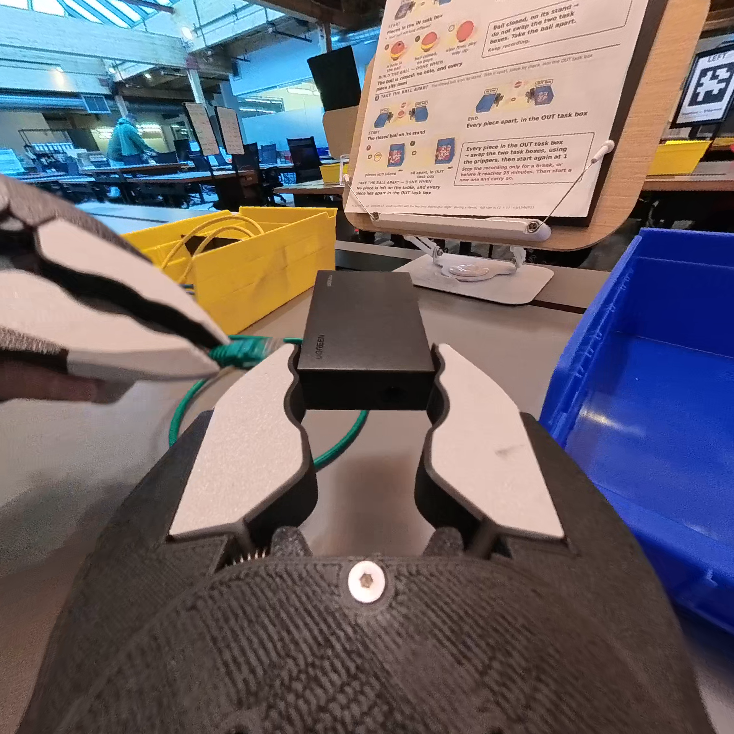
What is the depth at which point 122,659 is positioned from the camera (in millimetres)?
42

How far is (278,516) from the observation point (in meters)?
0.068

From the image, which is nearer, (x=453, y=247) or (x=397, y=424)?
(x=397, y=424)

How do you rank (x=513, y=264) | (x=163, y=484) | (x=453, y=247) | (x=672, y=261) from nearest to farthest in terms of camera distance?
(x=163, y=484) → (x=672, y=261) → (x=513, y=264) → (x=453, y=247)

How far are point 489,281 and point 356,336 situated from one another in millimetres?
405

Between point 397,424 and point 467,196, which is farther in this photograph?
point 467,196

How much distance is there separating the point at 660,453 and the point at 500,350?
14.8cm

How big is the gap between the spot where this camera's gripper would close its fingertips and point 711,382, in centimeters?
30.9

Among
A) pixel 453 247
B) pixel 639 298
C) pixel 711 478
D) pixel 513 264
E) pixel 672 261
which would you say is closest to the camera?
pixel 711 478

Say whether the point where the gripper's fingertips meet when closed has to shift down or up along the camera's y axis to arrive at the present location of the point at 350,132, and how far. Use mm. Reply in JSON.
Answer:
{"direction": "up", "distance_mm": 1337}

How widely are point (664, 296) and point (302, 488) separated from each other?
383mm

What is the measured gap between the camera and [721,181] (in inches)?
40.41

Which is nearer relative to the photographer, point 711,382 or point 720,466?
point 720,466

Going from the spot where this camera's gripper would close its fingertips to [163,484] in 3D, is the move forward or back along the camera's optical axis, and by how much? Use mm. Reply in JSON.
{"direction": "back", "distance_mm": 75}

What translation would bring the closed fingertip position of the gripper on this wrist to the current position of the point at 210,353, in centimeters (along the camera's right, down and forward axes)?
(-8.1, 0.1, 1.4)

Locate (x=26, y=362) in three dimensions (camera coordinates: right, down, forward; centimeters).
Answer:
(-12.4, -0.2, 11.2)

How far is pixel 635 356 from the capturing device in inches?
11.56

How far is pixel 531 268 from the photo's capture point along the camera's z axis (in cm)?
49.5

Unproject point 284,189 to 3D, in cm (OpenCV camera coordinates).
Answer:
(-56.5, -121.8, 211.2)

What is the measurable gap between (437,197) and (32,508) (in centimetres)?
45.3

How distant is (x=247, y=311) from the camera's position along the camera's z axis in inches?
15.08

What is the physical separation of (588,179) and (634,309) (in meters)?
0.137

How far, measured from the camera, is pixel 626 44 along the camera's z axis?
28.0 cm

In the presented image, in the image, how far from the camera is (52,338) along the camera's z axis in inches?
4.48

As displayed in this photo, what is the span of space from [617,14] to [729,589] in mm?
448

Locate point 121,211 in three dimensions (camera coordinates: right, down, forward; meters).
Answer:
(-0.894, -0.565, 1.123)

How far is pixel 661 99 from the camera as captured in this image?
272mm
